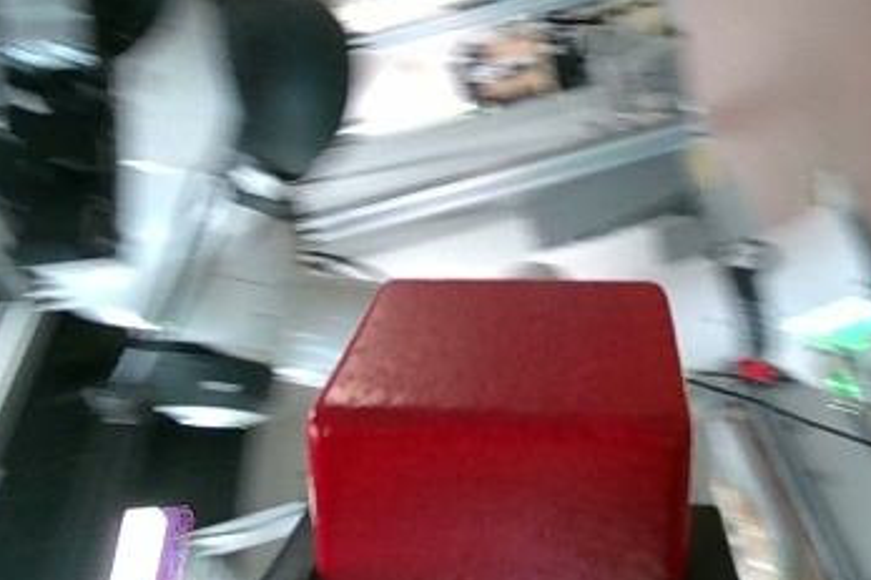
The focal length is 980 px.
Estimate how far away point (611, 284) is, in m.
0.169
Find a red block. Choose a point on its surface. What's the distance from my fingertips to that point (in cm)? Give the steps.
Where the fingertips would meet: pixel (519, 553), depth: about 16.4 cm
Red block: pixel (503, 493), depth: about 12.6 cm
Forward = object depth - fingertip depth = 12.6 - 16.4 = -3.8 cm
Right of the fingertips: about 0.0 cm
Down from the fingertips: about -2.2 cm
Distance = sqrt(forward^2 + right^2 + down^2) = sqrt((-3.8)^2 + 0.0^2 + (-2.2)^2) = 4.4 cm
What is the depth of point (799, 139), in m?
1.149
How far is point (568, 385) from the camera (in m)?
0.134
